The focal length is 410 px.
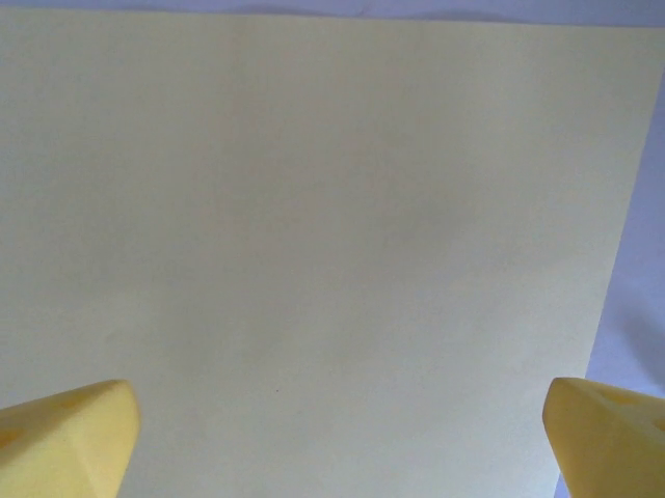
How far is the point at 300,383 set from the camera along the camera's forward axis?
135 millimetres

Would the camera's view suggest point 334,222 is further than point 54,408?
Yes

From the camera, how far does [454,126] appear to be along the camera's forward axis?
11.0cm

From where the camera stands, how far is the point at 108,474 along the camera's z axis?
0.084 m

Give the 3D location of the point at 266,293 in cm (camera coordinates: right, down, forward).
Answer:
(-2.0, 1.4, 12.4)

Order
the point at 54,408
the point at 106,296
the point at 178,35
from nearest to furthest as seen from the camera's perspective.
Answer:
the point at 54,408 → the point at 178,35 → the point at 106,296

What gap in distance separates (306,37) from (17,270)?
0.106 meters

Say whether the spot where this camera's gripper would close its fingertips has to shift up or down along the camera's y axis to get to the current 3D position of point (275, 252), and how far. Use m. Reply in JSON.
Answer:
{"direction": "up", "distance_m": 0.034}

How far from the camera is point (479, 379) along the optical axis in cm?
13.7

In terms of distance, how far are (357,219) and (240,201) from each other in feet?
0.110

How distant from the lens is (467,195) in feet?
0.382

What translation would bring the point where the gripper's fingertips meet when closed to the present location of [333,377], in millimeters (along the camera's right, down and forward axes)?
(-2, 8, 41)

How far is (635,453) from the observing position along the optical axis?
67 millimetres

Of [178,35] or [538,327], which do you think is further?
[538,327]

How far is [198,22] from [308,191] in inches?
1.96

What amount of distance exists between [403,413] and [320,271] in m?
0.060

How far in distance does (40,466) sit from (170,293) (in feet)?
0.203

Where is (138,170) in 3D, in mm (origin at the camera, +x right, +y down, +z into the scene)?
(-53, -21, 111)

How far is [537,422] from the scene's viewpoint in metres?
0.144

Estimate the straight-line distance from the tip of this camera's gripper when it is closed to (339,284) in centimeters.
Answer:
3.9

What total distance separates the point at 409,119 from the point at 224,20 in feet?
0.174

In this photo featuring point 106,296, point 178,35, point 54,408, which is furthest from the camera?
point 106,296

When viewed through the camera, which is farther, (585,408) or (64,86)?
(64,86)

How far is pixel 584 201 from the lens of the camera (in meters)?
0.118

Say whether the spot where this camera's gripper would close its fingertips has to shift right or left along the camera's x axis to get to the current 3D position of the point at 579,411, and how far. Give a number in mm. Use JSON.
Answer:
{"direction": "right", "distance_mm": 48}

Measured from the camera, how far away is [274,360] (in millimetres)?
132

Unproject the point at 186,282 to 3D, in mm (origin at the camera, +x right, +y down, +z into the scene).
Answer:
(-44, 10, 122)
